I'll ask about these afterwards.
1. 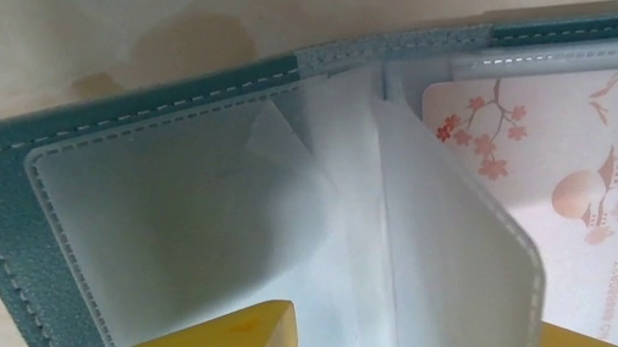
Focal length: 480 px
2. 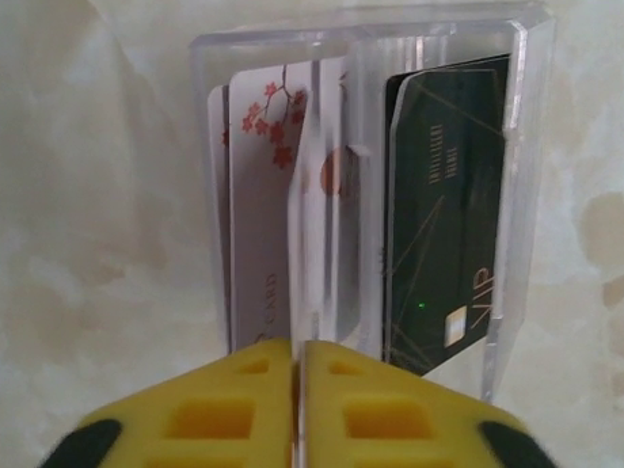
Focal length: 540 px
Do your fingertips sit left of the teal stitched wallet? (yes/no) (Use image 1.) no
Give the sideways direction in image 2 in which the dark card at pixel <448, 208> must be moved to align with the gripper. left
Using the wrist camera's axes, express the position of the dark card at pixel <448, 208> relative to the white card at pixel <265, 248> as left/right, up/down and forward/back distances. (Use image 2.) right by 4.6 centimetres, up by 0.8 centimetres, forward by 1.7 centimetres
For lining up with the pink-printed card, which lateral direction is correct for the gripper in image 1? right
